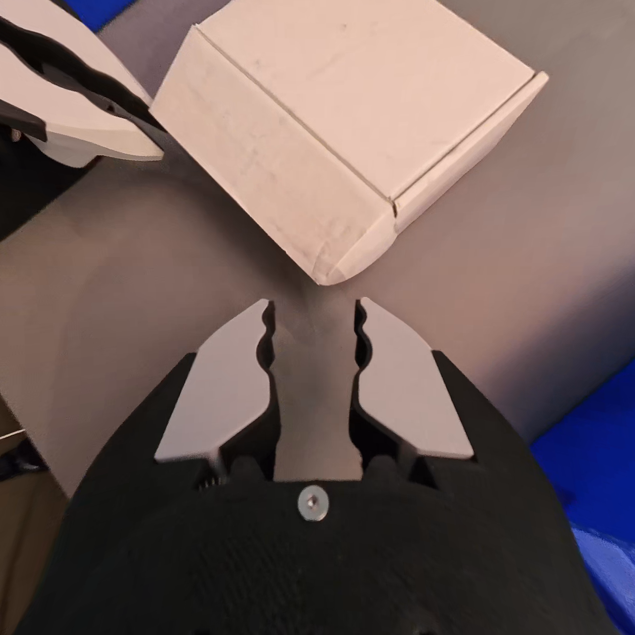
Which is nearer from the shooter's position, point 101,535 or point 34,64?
point 101,535

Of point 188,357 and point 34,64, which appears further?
point 34,64

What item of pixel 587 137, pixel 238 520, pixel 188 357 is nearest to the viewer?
pixel 238 520

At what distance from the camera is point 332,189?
128 millimetres

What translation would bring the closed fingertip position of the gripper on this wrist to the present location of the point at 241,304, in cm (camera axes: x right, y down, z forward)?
(-5.0, -0.2, 3.6)

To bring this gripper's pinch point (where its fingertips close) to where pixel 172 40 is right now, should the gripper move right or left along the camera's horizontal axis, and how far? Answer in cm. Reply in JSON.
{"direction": "left", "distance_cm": 11.7}

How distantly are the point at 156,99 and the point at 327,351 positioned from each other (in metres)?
0.182

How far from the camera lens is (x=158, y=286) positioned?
18.7 cm

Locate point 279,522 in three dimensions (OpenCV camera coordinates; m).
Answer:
(-0.007, 0.037, 0.048)

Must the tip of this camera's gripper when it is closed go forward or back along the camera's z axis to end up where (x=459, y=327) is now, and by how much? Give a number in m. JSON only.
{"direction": "forward", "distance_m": 0.025}

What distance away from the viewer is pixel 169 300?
0.607 feet

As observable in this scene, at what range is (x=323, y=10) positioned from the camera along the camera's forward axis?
140mm

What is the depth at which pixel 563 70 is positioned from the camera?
0.626 feet

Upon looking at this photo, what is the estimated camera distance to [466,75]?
5.10 inches

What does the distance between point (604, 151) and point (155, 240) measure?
317 mm

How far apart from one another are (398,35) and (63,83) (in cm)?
19.8

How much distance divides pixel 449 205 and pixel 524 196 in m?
0.049

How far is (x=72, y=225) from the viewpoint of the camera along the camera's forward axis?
0.650ft

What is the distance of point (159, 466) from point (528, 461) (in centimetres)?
8.4

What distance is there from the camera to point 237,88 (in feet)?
0.456

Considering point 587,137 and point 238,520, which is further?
point 587,137

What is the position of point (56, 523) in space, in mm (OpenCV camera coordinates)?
(-188, 149, 192)

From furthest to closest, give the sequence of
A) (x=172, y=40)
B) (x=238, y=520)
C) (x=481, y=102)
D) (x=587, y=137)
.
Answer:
(x=172, y=40), (x=587, y=137), (x=481, y=102), (x=238, y=520)

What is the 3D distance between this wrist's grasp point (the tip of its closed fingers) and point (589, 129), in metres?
0.228

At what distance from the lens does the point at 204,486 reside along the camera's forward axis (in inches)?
2.40

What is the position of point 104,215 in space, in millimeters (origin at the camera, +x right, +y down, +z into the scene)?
(-158, -76, 198)

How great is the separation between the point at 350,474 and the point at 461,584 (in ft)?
0.433
